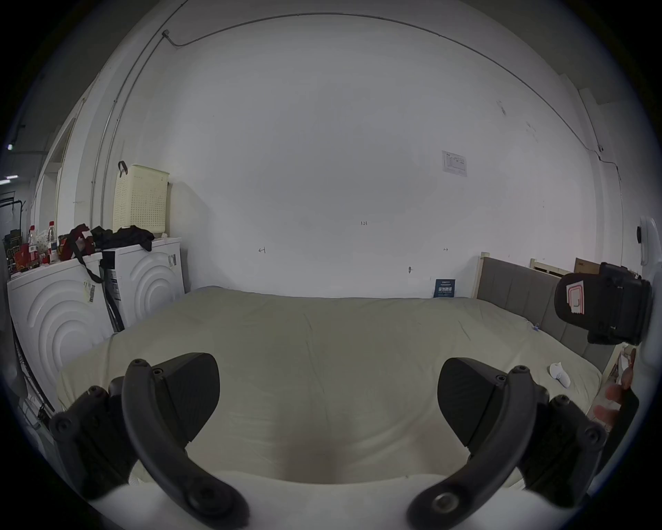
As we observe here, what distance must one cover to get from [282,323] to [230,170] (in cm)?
105.2

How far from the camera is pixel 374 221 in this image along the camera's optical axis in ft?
3.92

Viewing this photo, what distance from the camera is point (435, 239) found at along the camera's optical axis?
122.2 centimetres

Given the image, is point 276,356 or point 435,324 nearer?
point 276,356

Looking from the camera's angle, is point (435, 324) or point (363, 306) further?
point (363, 306)

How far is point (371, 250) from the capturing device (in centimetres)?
122.9

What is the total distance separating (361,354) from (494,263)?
1.14 m

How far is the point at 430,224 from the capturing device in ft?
3.94

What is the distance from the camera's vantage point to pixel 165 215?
3.700 feet

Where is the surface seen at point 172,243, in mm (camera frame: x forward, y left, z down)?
(990, 1032, -146)

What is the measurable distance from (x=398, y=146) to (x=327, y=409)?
1.42 m

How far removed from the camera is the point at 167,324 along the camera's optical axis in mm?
635

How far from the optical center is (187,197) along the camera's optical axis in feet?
3.72

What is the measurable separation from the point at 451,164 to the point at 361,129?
0.69 metres

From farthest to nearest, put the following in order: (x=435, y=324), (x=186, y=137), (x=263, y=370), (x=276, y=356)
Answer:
(x=186, y=137) → (x=435, y=324) → (x=276, y=356) → (x=263, y=370)

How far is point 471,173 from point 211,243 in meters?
1.98

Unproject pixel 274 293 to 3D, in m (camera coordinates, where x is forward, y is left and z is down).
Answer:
(1.266, 0.381, 0.182)

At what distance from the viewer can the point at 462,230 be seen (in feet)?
3.97

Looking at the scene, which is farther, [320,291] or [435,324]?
[320,291]

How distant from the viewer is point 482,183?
3.741 ft

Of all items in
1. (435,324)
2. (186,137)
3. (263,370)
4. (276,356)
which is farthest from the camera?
(186,137)

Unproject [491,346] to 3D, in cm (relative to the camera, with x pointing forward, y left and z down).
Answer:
(58.8, -66.3, 33.7)

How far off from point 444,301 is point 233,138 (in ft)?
6.02
